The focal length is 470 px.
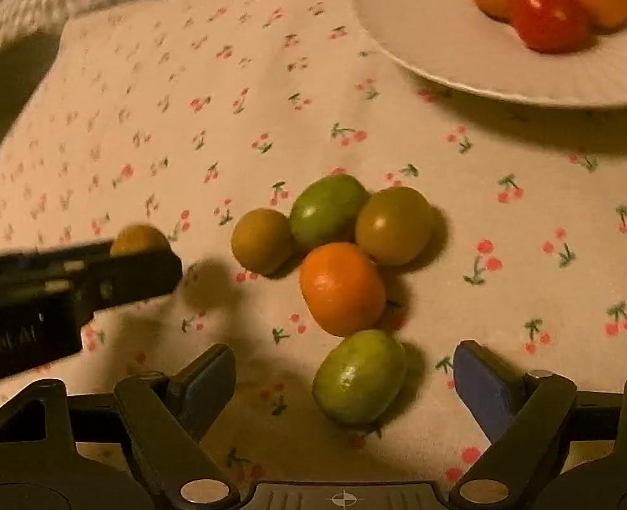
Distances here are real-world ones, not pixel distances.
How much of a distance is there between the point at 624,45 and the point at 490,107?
78mm

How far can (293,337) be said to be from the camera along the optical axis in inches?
7.37

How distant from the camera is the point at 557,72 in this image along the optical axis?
6.78 inches

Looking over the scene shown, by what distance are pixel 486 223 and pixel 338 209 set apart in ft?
0.19

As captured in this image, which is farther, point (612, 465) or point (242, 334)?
point (242, 334)

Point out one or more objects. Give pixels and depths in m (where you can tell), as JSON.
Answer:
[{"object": "white plate", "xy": [408, 6], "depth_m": 0.218}, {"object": "green fruit", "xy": [360, 376], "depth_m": 0.148}, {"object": "brownish fruit", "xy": [140, 238]}, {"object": "cherry-print cloth", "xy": [569, 191], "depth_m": 0.166}, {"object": "orange fruit", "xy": [341, 288], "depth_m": 0.161}]

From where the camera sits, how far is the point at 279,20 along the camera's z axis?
0.29 m

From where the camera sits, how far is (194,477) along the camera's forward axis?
0.206 ft

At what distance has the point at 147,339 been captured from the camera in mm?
216

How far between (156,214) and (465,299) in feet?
0.56

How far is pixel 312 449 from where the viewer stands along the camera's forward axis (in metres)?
0.16

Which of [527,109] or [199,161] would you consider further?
[199,161]

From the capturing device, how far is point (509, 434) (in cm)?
7.1

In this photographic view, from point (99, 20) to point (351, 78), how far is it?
34.2 cm

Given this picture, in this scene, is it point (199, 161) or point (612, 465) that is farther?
point (199, 161)

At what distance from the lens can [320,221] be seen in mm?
185

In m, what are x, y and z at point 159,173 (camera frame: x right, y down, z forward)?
(-0.092, -0.048, 0.271)

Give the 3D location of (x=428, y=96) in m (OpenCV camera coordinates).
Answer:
(0.055, -0.076, 0.216)
